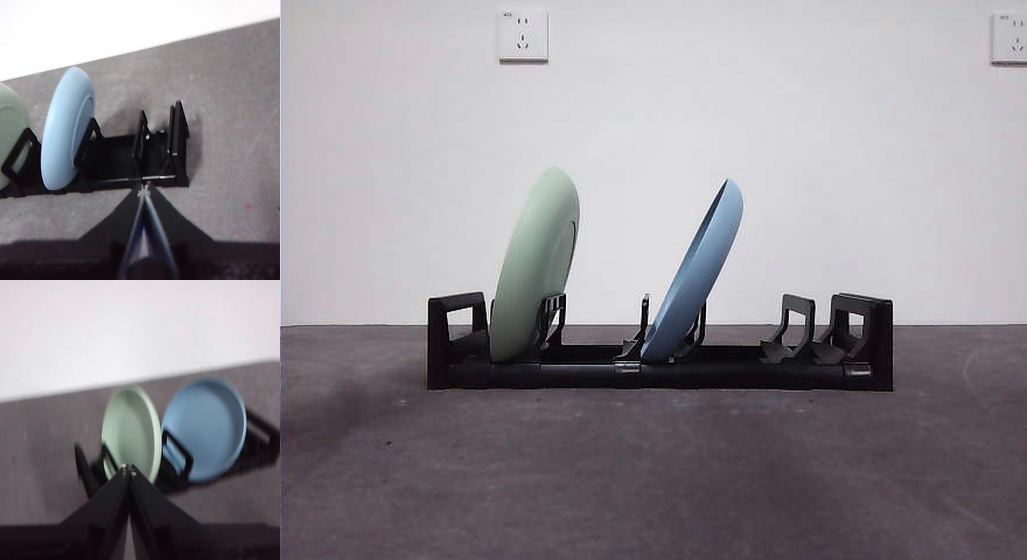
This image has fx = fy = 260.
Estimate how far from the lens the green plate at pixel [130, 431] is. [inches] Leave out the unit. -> 18.6
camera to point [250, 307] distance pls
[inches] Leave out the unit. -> 37.0
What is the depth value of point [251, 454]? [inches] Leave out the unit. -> 21.4
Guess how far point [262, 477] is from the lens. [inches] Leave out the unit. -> 20.8
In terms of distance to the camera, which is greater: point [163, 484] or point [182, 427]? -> point [182, 427]
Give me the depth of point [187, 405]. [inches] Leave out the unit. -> 22.0
